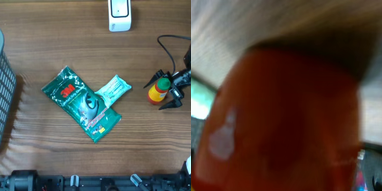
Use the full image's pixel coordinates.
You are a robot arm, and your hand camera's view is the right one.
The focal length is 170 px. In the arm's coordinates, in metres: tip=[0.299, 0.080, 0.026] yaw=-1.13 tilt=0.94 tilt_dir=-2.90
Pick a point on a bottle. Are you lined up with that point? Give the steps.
Bottle: at (280, 122)
Going straight down, the gripper lands at: (297, 89)
Gap right in the image ≈ -0.004 m
Gap up in the image ≈ 0.044 m, ignoring height (the point only appears below the landing spot because of the viewpoint)
Image right, in the arm's axes = (cos(yaw), sin(yaw)) = (cos(-1.13), sin(-1.13)) = (0.427, -0.904)
Image up, in the arm's axes = (-sin(yaw), cos(yaw)) = (0.904, 0.427)
Move = gap right * image right + gap up * image up = -0.004 * (0.427, -0.904) + 0.044 * (0.904, 0.427) = (0.038, 0.022) m
Target = tip + move = (0.299, 0.080) + (0.038, 0.022) = (0.337, 0.102) m
Length of the move = sqrt(0.038^2 + 0.022^2) = 0.044 m
Lined up (within 0.02 m)? 0.044 >= 0.02, so no
